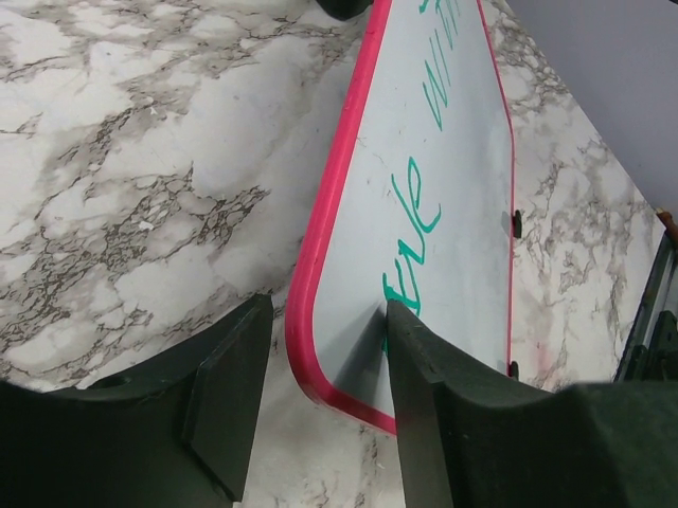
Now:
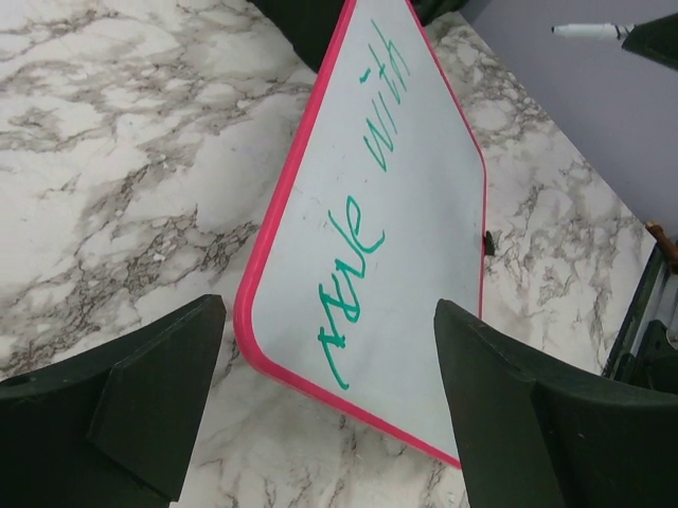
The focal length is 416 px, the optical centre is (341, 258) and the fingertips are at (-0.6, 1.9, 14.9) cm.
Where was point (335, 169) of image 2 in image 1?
[398, 119]
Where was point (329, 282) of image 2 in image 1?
[393, 269]
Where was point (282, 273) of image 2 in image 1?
[345, 257]
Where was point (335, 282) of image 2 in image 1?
[398, 269]
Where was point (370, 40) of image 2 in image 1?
out of view
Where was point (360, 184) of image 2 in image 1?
[420, 143]
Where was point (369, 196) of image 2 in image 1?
[427, 159]
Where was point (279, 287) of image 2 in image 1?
[341, 276]
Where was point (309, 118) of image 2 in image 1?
[372, 49]
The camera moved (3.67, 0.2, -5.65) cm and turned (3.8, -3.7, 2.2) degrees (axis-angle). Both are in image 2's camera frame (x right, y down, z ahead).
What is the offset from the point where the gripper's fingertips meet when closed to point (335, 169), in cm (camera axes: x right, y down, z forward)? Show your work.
Same point in image 1: (398, 119)
Lens distortion: small
With the camera's turn undone = (398, 119) rotated by (-3.8, 3.7, -2.2) degrees = (419, 145)
Disparity in x = 419 − 335 = 84 px
Pixels from centre = 419 − 341 = 78 px
Depth = (focal length × move right − pixels from centre × move ahead) ÷ disparity = (416 × 3.67 − 78 × (-5.65)) ÷ 84 = (1526.72 − (-440.7)) ÷ 84 = 1967.42 ÷ 84 = 23.4 cm
Right of the camera = (x − centre x) × depth ÷ focal length = (335 − 341) × 23.4 ÷ 416 = -0.3 cm
Down from the camera = (y − centre y) × depth ÷ focal length = (169 − 258) × 23.4 ÷ 416 = -5.0 cm
Offset = (right, down, depth) − fingertips = (-0.3, -5.0, 23.4) − (-0.6, 1.9, 14.9) = (0.3, -6.9, 8.5) cm
Is that point where the fingertips would close? no
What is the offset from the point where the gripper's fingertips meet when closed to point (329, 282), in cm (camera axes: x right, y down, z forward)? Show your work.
Same point in image 1: (393, 269)
Lens distortion: small
With the camera's turn undone = (393, 269) rotated by (-3.8, 3.7, -2.2) degrees = (422, 294)
Disparity in x = 422 − 329 = 93 px
Pixels from centre = 422 − 341 = 81 px
Depth = (focal length × move right − pixels from centre × move ahead) ÷ disparity = (416 × 3.67 − 81 × (-5.65)) ÷ 93 = (1526.72 − (-457.65)) ÷ 93 = 1984.37 ÷ 93 = 21.3 cm
Right of the camera = (x − centre x) × depth ÷ focal length = (329 − 341) × 21.3 ÷ 416 = -0.6 cm
Down from the camera = (y − centre y) × depth ÷ focal length = (282 − 258) × 21.3 ÷ 416 = 1.2 cm
Offset = (right, down, depth) − fingertips = (-0.6, 1.2, 21.3) − (-0.6, 1.9, 14.9) = (0.0, -0.7, 6.4) cm
Is that point where the fingertips would close? no
